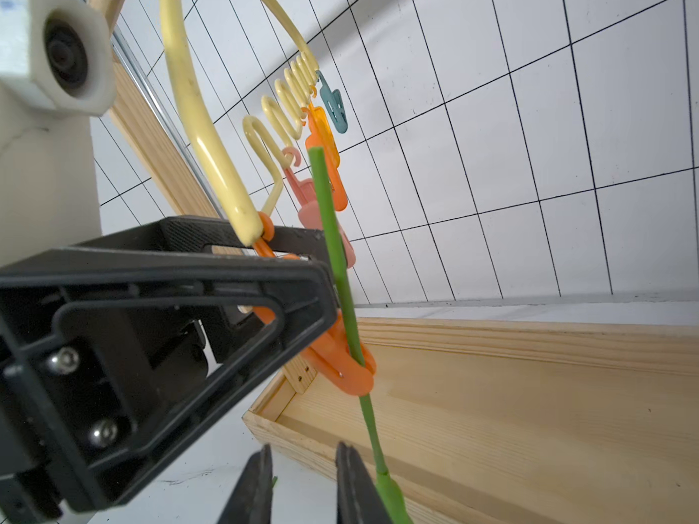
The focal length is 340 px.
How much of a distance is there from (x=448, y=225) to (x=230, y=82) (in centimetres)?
46.5

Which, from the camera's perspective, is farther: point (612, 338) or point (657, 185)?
point (657, 185)

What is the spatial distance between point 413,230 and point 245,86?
0.390 m

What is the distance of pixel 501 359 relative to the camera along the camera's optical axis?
465 millimetres

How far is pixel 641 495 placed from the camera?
0.984 feet

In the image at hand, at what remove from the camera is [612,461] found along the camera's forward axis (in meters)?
0.326

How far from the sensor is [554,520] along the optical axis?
0.305m

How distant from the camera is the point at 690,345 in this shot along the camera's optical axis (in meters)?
0.351

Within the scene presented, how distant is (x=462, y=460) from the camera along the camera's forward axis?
37.5cm

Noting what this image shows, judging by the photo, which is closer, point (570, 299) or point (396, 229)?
point (570, 299)

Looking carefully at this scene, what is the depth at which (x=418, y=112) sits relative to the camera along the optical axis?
0.511 metres

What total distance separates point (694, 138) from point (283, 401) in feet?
1.933

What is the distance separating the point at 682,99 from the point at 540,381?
11.91 inches

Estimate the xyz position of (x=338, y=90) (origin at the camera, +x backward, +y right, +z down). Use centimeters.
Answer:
(-54.6, -2.2, -25.3)

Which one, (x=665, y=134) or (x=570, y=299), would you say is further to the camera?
(x=570, y=299)

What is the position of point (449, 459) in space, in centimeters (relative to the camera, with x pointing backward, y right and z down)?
(-38.0, 10.7, 20.3)

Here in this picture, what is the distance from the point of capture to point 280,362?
88 millimetres
